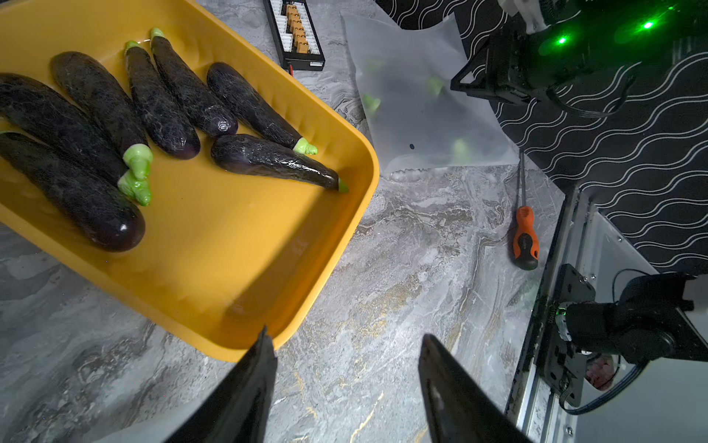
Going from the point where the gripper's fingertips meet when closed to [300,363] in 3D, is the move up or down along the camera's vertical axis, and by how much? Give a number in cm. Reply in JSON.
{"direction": "down", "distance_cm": 9.9}

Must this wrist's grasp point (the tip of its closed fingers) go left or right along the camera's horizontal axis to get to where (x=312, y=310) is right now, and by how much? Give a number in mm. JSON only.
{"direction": "left", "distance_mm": 41}

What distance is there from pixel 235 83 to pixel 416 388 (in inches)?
15.56

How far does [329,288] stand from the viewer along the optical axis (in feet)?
0.96

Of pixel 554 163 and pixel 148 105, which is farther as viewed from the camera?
pixel 554 163

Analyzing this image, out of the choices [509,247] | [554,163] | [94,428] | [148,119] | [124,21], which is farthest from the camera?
[554,163]

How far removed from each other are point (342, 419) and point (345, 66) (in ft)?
1.53

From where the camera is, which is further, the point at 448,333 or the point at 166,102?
the point at 448,333

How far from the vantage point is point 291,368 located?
25.3 centimetres

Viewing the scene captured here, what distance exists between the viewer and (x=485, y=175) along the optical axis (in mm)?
456

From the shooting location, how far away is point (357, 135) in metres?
0.29

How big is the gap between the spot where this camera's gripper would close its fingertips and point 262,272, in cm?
20.1

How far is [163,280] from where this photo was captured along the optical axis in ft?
0.78

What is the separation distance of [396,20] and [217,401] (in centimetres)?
70.8

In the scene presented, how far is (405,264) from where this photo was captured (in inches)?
13.29

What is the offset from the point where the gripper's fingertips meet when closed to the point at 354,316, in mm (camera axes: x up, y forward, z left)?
(-67, 197, -6)

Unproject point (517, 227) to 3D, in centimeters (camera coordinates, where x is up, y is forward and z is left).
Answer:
(-2.9, 42.8, -29.2)

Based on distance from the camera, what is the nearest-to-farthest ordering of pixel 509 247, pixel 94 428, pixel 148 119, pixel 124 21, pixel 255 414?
pixel 255 414 < pixel 94 428 < pixel 148 119 < pixel 124 21 < pixel 509 247

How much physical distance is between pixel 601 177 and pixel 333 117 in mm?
572

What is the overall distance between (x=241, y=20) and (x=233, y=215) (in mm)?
300

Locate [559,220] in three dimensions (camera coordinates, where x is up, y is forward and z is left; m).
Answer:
(-0.020, 0.487, -0.416)

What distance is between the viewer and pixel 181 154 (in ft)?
0.85

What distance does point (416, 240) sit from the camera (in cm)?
35.7

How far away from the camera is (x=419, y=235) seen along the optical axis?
14.24 inches

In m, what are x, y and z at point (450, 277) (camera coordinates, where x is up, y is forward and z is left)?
(-0.091, 0.355, -0.146)

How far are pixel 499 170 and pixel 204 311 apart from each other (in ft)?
1.69
